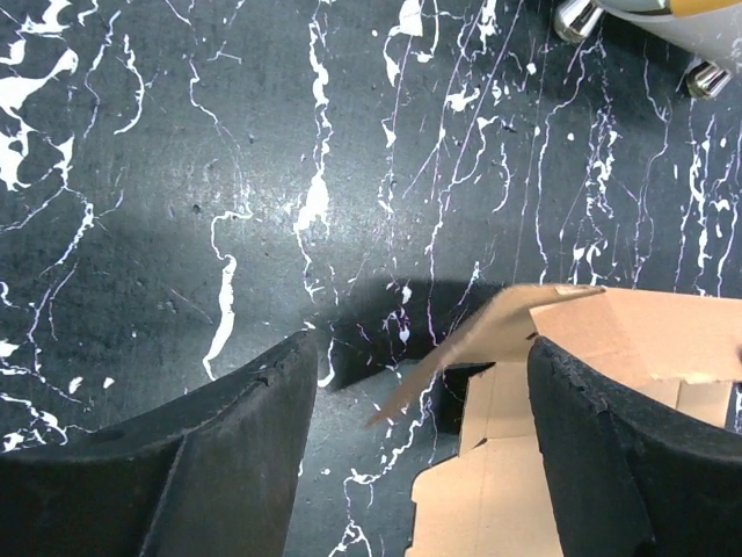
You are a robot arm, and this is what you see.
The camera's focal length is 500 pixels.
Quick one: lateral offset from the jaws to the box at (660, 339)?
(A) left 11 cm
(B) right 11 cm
(B)
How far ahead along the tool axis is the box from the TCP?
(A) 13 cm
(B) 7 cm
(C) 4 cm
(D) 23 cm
(C)
